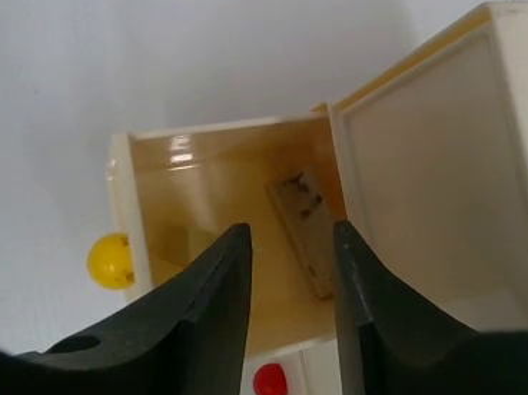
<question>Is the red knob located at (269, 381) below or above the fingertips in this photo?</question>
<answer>below</answer>
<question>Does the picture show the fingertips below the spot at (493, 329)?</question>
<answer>no</answer>
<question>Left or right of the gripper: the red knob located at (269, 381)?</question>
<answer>left</answer>
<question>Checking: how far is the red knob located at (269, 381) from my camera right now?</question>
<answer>278 mm</answer>
